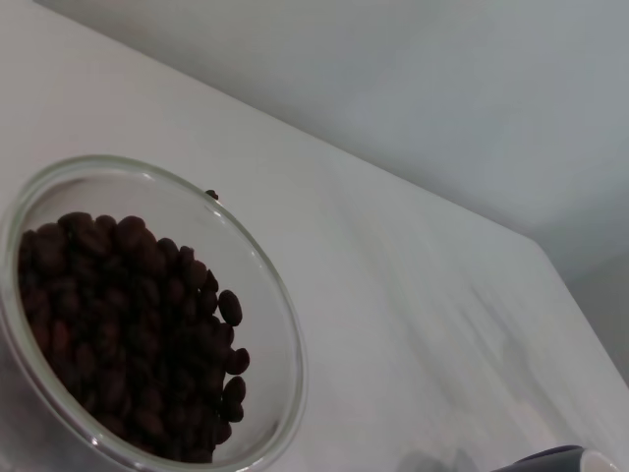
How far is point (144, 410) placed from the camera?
146mm

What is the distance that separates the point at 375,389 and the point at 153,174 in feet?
0.705

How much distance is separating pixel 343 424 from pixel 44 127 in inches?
7.87

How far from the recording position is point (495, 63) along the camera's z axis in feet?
1.651

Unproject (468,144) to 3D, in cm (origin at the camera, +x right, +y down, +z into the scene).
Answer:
(15.7, -9.3, 59.1)

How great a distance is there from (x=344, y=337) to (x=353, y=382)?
2.9 cm

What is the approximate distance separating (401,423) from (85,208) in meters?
0.241

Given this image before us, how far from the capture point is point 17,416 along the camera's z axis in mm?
178

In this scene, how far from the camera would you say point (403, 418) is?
13.71 inches

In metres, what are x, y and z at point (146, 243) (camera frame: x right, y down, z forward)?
(-0.047, 0.001, 0.174)

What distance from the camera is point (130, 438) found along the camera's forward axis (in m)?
0.141

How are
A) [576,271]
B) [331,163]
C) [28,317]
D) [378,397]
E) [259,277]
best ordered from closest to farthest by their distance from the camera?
[28,317], [259,277], [378,397], [331,163], [576,271]

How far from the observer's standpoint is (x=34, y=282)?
0.144 metres

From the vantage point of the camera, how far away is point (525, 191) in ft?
2.342

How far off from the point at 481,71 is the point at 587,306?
2.270ft

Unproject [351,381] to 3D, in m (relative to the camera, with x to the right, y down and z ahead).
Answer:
(0.024, 0.079, 0.332)

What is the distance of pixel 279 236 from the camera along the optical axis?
1.180 feet

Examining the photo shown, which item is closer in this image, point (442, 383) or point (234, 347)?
point (234, 347)

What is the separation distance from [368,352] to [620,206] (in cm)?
64.2

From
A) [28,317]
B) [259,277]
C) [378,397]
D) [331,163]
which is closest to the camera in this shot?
[28,317]

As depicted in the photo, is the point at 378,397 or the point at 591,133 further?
the point at 591,133

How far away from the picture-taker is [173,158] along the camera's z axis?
0.325m

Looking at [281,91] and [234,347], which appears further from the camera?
[281,91]
